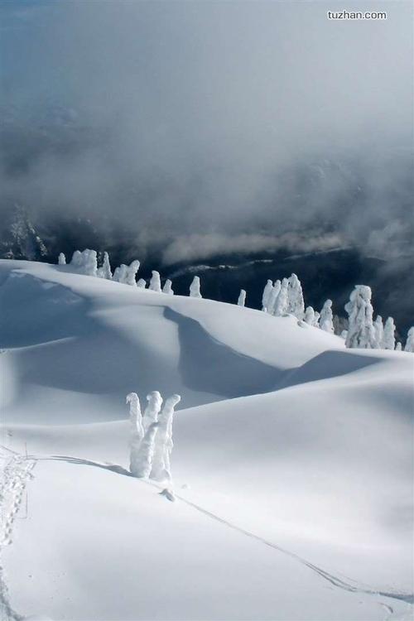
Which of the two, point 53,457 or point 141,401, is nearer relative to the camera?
point 53,457

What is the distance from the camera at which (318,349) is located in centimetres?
4700

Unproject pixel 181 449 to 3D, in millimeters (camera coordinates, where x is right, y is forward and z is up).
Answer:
(-849, 24250, -4661)

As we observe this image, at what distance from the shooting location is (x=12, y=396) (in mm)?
39094

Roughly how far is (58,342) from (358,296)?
2301 cm

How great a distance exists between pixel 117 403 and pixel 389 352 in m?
15.6

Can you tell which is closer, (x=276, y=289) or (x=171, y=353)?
(x=171, y=353)

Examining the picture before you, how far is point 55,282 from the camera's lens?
62.8m

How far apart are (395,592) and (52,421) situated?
80.9 feet

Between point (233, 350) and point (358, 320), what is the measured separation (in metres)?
13.4

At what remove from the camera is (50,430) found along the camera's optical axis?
26703 mm

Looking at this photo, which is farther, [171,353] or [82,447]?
[171,353]

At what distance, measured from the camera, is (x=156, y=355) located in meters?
45.2

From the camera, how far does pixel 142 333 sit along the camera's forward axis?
48.1m

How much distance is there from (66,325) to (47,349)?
6060 millimetres

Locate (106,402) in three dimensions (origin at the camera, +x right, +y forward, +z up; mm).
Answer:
(-5394, 38688, -4950)

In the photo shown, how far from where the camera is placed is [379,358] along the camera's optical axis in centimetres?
3825

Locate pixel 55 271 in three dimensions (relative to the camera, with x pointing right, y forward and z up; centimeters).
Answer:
(-1470, 7019, 375)

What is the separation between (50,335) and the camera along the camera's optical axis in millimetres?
51344

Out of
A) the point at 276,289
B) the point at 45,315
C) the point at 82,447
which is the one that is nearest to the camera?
the point at 82,447

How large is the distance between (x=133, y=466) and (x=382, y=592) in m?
7.99

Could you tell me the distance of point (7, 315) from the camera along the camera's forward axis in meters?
58.1

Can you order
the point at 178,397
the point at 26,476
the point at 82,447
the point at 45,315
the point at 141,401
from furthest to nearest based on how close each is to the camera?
the point at 45,315, the point at 141,401, the point at 82,447, the point at 178,397, the point at 26,476
